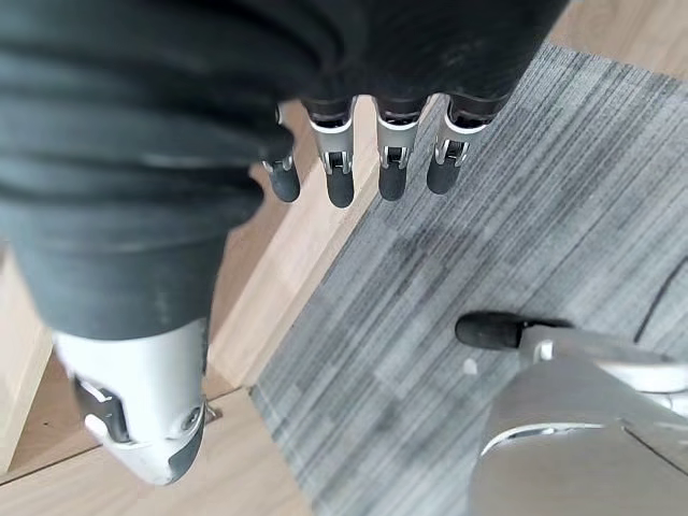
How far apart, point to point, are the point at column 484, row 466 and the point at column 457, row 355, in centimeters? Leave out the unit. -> 44.0
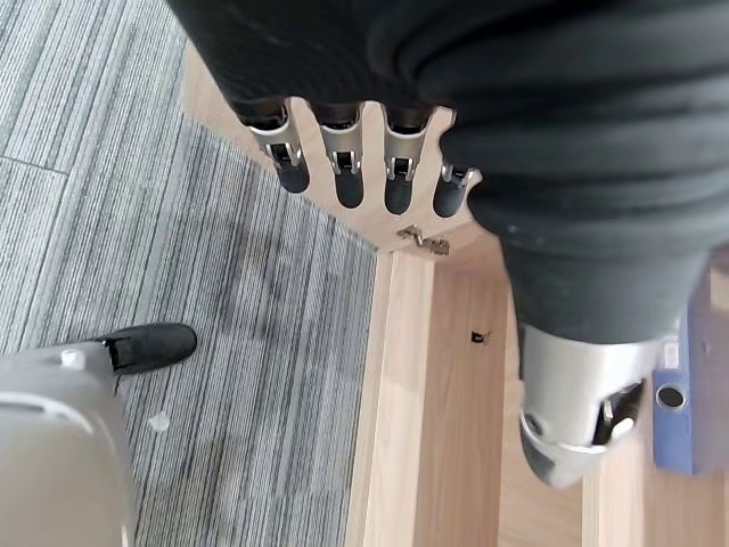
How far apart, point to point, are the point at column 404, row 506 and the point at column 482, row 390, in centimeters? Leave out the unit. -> 27.7
